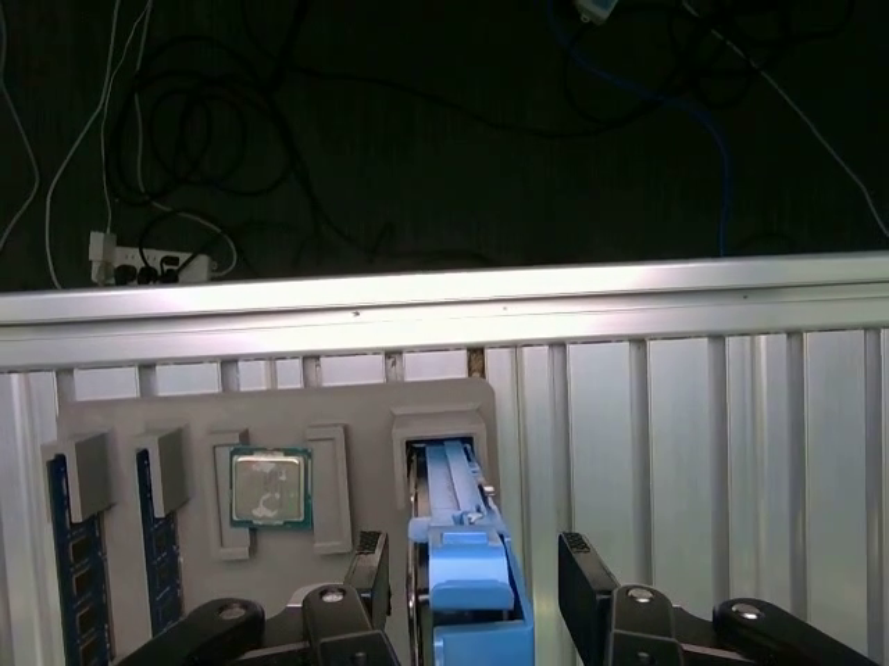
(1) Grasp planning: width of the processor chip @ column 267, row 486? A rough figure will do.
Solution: about 36 mm
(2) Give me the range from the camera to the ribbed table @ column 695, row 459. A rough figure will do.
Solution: about 274 mm
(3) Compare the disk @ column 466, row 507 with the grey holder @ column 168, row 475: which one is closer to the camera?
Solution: the disk
